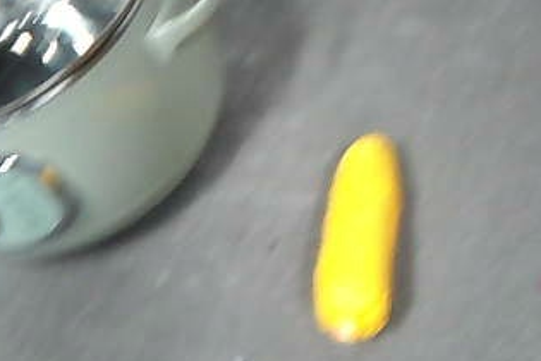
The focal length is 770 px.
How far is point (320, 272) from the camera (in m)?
0.428
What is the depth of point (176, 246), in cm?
49.8
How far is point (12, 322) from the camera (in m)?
0.507
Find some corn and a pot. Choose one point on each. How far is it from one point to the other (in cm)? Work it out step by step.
Corn: pixel (358, 238), depth ≈ 42.0 cm
Pot: pixel (47, 107), depth ≈ 40.8 cm
Difference across the image ≈ 17.9 cm
Depth difference = 42.0 - 40.8 = 1.2 cm
Total distance = √(difference across the image² + depth difference²) = √(17.9² + 1.2²) = 17.9 cm
